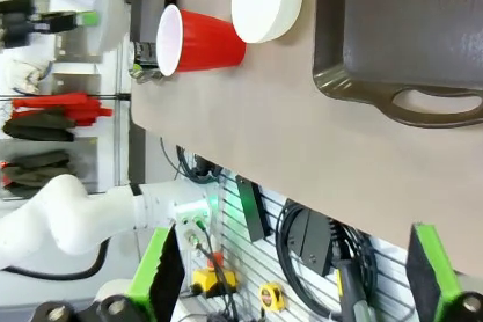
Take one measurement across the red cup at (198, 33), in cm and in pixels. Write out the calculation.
Real size: about 8.0 cm
Edge pixels: (196, 13), (204, 70)
Apparent size = sqrt((204 - 196)^2 + (70 - 13)^2) = 58 px
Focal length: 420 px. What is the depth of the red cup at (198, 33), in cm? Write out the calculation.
Distance from the camera = focal length * real size / apparent size = 420 * 8.0 / 58 = 57.9 cm
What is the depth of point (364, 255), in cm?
59.7
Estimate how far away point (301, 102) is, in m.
0.49
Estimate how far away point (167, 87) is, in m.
0.88
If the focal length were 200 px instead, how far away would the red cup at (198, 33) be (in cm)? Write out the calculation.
Distance from the camera = focal length * real size / apparent size = 200 * 8.0 / 58 = 27.6 cm
